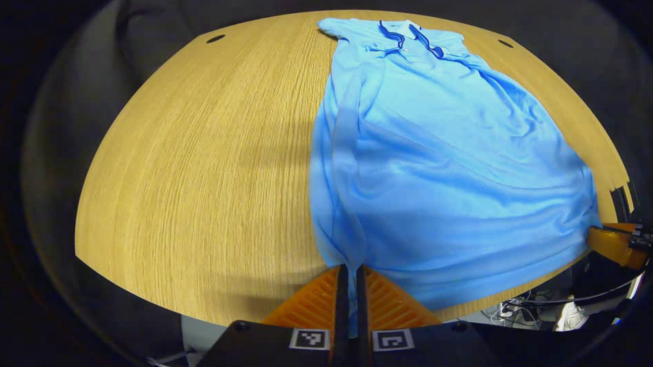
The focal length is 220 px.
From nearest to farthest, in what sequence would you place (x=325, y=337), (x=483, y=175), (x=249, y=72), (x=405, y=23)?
(x=325, y=337), (x=483, y=175), (x=249, y=72), (x=405, y=23)

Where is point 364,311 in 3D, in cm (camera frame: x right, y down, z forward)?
(1.6, 7.0, 8.7)

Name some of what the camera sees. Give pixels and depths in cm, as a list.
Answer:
- light blue shirt (440, 153): 17.1 cm
- wooden desk (202, 160): 20.5 cm

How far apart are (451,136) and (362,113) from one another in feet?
0.30

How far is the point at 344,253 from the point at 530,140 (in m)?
0.25

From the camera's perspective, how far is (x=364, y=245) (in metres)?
0.15

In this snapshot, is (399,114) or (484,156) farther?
(399,114)

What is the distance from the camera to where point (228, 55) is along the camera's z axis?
32.9cm

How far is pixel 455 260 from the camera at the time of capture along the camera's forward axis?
0.13 m

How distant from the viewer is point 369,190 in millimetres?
163

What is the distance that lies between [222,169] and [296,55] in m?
0.24

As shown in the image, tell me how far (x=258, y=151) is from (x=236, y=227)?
0.08 metres

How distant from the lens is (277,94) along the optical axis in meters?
0.24

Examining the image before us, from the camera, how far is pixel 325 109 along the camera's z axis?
21.6 cm

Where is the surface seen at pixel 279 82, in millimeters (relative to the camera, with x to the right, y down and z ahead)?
(-66, -150, 256)

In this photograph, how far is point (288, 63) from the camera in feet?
0.92

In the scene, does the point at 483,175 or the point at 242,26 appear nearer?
the point at 483,175

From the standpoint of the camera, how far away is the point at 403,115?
201mm
